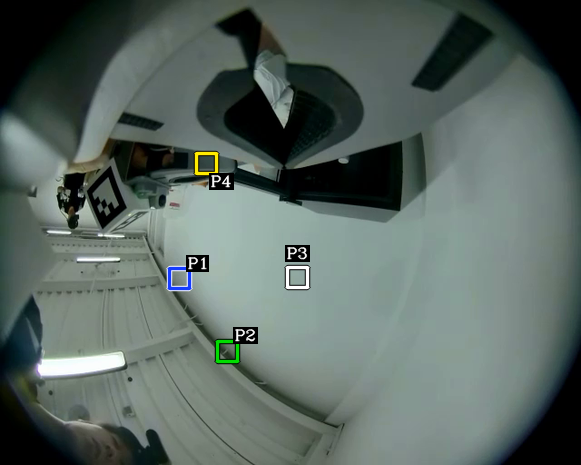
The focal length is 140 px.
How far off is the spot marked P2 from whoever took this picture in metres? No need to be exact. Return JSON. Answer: {"result_m": 1.3}
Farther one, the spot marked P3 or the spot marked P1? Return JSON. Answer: {"result": "spot marked P1"}
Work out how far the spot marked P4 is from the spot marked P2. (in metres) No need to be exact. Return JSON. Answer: {"result_m": 2.0}
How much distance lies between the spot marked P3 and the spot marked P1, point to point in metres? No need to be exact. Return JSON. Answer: {"result_m": 2.4}
